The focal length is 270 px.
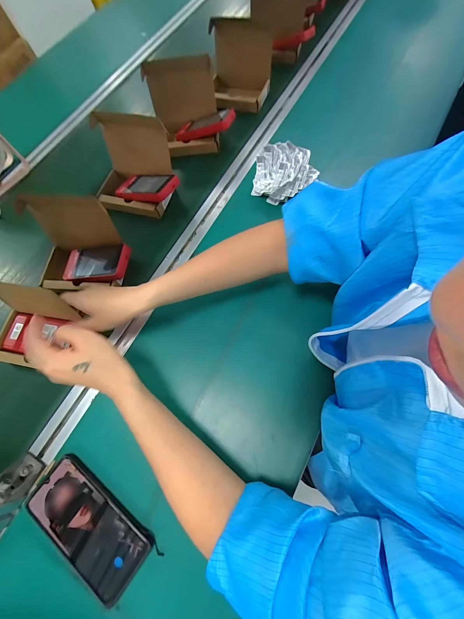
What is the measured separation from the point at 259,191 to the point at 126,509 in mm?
537

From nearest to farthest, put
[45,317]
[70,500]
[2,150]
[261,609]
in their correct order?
[261,609] < [70,500] < [45,317] < [2,150]

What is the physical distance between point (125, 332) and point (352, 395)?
342mm

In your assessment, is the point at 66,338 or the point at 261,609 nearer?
the point at 261,609

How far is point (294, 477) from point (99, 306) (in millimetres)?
328

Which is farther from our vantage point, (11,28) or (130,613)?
(11,28)

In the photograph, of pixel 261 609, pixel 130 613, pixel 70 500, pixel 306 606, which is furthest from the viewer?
pixel 70 500

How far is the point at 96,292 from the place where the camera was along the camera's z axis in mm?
366

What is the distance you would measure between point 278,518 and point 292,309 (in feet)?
0.831

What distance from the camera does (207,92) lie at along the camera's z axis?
0.572 meters

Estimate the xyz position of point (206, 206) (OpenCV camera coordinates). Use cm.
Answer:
(-5.1, -20.4, 53.2)

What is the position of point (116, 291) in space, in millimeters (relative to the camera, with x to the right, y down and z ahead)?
(-157, -25, 366)

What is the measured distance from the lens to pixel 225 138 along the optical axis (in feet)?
1.971

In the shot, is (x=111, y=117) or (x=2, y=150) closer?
(x=111, y=117)

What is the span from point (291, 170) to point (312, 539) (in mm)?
495

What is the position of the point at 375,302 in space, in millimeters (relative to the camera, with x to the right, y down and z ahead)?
(155, -8, 293)

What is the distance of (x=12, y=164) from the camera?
2.096ft

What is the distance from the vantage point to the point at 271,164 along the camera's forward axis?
484 mm

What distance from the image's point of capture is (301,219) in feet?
0.985

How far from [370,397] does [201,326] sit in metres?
0.255

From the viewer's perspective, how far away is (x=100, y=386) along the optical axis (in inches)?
11.75

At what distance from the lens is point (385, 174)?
0.814 ft

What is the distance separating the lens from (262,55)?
688 mm
